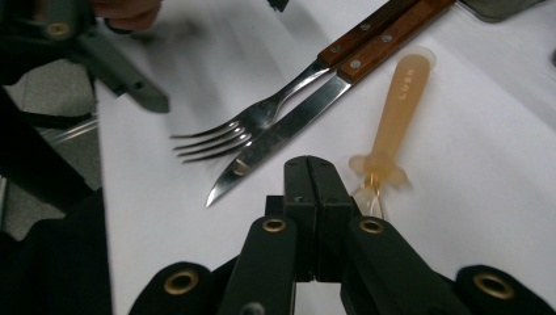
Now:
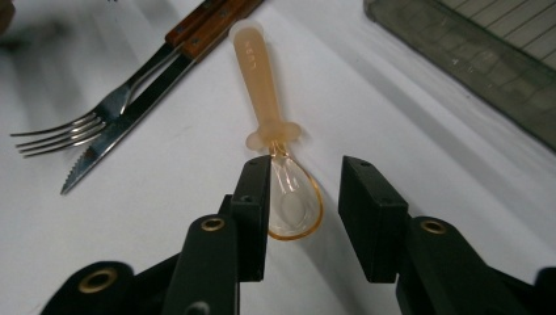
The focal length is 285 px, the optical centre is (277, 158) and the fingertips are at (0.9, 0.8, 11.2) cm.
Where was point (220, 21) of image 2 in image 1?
[384, 47]
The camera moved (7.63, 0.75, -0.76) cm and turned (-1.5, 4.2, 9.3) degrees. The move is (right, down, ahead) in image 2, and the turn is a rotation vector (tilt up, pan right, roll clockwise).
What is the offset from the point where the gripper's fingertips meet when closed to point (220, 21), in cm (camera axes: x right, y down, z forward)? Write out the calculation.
In image 1: (384, 47)
Lens distortion: small
Corrected for the turn = (384, 47) rotated by (1.5, -4.2, -9.3) degrees = (342, 27)
Shift in x = 342 - 220 = 122 px
Pixels from centre = 342 - 277 = 65 px
Depth = (focal length * move right - pixels from centre * move ahead) / shift = (285 * 7.63 - 65 * (-0.76)) / 122 = (2174.55 - (-49.4)) / 122 = 2223.95 / 122 = 18.2 cm
Right of the camera = (x - centre x) * depth / focal length = (220 - 277) * 18.2 / 285 = -3.6 cm
Down from the camera = (y - centre y) * depth / focal length = (21 - 158) * 18.2 / 285 = -8.7 cm
From the fingertips = (right, down, depth) - fingertips = (-3.6, -8.7, 18.2) - (0.9, 0.8, 11.2) = (-4.5, -9.5, 7.0) cm
Would closing now pinch that exact spot? no
